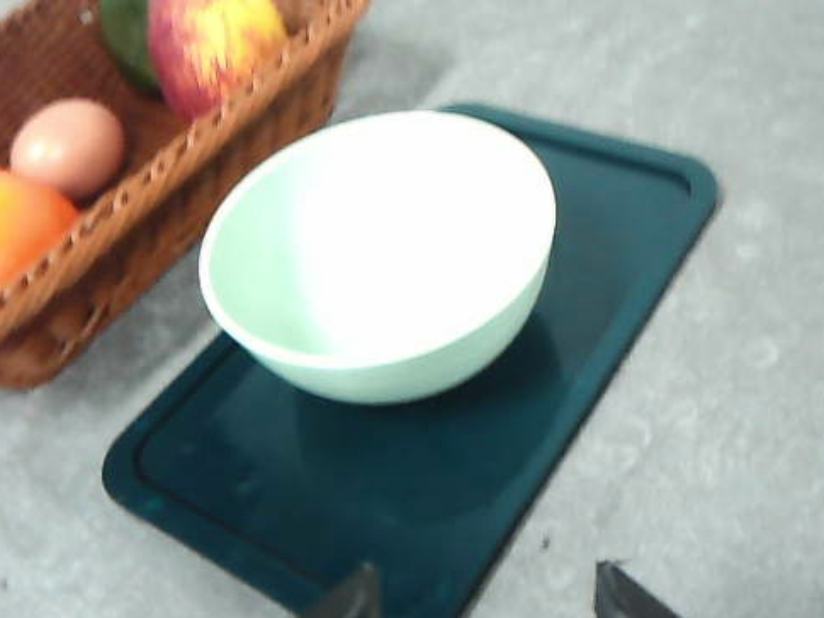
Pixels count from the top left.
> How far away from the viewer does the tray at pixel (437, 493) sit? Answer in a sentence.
In this image, the depth of the tray at pixel (437, 493) is roughly 0.287 m.
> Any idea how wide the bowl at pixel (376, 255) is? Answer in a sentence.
Side to side, the width of the bowl at pixel (376, 255) is about 0.130 m.
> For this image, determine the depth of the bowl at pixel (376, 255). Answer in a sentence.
In this image, the depth of the bowl at pixel (376, 255) is roughly 0.342 m.
